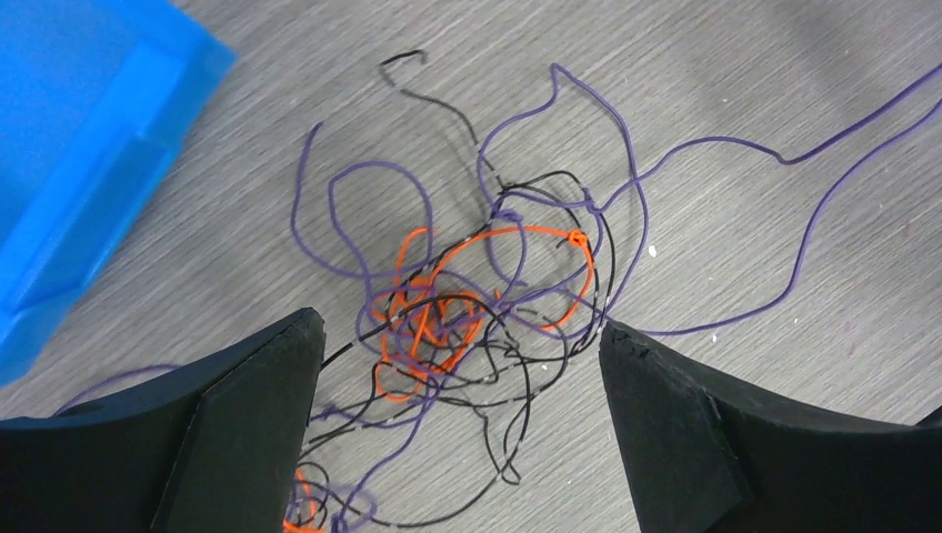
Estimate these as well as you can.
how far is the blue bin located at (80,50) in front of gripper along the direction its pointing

10.7 cm

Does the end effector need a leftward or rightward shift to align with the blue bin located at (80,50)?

left

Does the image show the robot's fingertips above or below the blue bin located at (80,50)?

below

